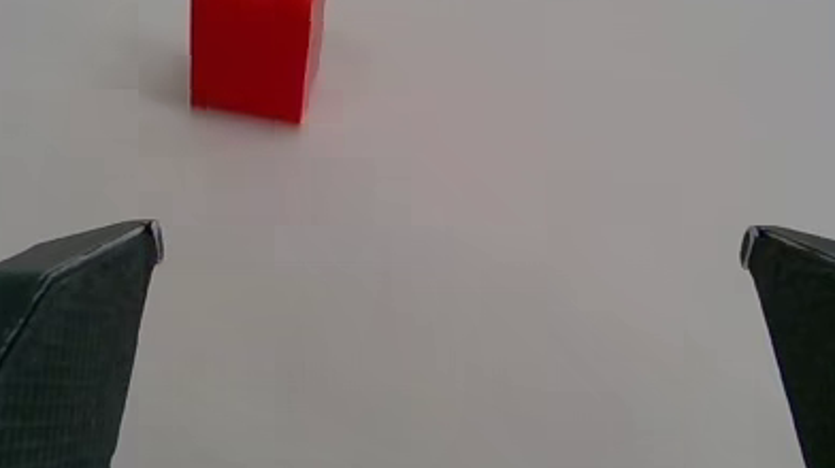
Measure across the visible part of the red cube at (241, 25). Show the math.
True span ≈ 3.3 cm
Edges: (190, 18), (317, 36)
Apparent span = sqrt((317 - 190)^2 + (36 - 18)^2) = 128 px
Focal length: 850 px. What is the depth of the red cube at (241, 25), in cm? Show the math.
Distance from the camera = focal length * true span / apparent span = 850 * 3.3 / 128 = 21.9 cm
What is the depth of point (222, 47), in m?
0.223
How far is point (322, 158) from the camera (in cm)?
22.1
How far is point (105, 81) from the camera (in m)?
0.236
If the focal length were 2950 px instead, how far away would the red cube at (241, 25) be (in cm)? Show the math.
Distance from the camera = focal length * true span / apparent span = 2950 * 3.3 / 128 = 76.1 cm
